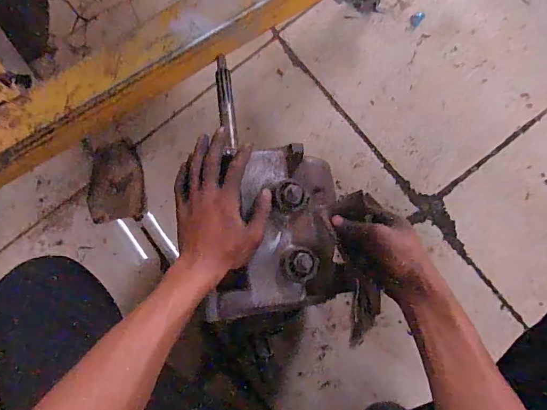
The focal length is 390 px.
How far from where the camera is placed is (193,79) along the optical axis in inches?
28.18

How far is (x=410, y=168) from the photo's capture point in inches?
25.96

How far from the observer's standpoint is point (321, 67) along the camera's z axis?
703 millimetres

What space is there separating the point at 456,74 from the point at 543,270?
35.0 cm

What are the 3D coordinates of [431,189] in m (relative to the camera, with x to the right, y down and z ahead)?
(0.261, -0.026, 0.650)

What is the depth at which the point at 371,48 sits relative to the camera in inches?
27.41

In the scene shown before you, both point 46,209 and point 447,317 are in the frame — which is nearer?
point 447,317

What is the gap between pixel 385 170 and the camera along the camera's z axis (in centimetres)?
66.7

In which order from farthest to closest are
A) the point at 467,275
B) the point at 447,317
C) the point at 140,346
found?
1. the point at 467,275
2. the point at 447,317
3. the point at 140,346

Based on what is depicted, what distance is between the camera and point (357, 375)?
0.64 meters

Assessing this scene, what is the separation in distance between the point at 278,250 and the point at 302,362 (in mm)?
265

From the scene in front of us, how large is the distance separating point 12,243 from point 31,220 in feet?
0.17

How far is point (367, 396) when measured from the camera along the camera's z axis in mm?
631

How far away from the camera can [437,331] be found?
37.6 cm

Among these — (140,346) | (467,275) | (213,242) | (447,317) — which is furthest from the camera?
(467,275)

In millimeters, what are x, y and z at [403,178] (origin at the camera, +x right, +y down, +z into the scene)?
(219, -45, 660)

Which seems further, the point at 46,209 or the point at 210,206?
the point at 46,209

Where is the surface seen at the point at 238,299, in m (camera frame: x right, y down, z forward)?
(-0.040, 0.108, 0.443)

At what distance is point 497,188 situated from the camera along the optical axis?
65.4 centimetres

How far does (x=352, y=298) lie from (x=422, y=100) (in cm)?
35.5

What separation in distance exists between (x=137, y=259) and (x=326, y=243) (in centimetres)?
36.1

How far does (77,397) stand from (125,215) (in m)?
0.45

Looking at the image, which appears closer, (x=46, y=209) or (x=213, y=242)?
(x=213, y=242)
